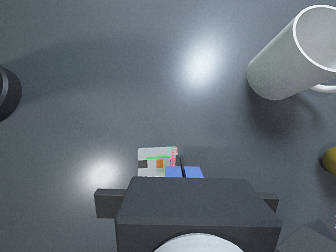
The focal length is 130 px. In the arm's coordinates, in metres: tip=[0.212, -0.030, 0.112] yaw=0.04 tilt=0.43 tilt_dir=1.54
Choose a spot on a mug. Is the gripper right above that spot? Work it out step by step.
Mug: pixel (289, 61)
Where the gripper would land: (175, 159)
Offset right in the picture ≈ 0.117 m
Offset up in the picture ≈ 0.110 m
Picture right, in the arm's axes = (cos(yaw), sin(yaw)) = (cos(0.04), sin(0.04)) = (0.999, 0.040)
Picture up, in the arm's axes = (-sin(yaw), cos(yaw)) = (-0.040, 0.999)
Move = offset right × picture right + offset up × picture up = 0.117 × (0.999, 0.040) + 0.110 × (-0.040, 0.999) = (0.112, 0.115) m
Target = tip + move = (0.212, -0.030) + (0.112, 0.115) = (0.324, 0.085) m
Length of the move = √(0.112² + 0.115²) = 0.161 m
Lined up (within 0.02 m)? 0.161 ≥ 0.02, so no
